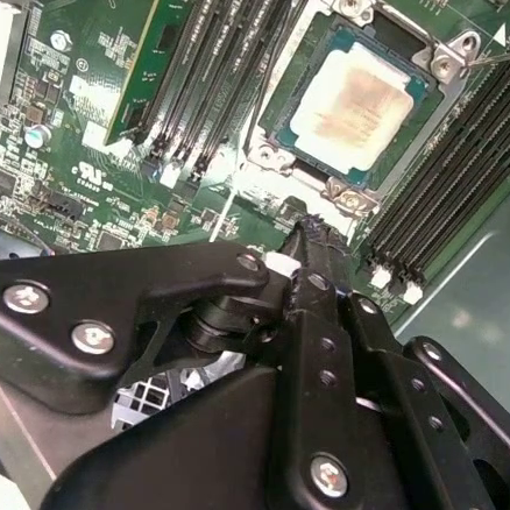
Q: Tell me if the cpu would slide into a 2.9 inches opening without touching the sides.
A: Yep.
